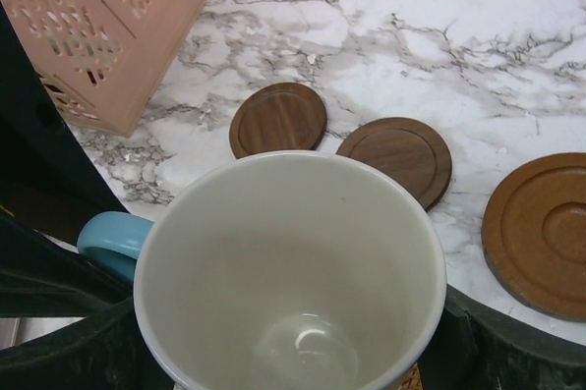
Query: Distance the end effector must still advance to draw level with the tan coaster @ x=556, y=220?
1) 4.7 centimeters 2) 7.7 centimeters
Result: 2
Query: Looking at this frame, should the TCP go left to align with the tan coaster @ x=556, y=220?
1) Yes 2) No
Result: 2
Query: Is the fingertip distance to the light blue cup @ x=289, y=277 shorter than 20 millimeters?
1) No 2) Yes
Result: 2
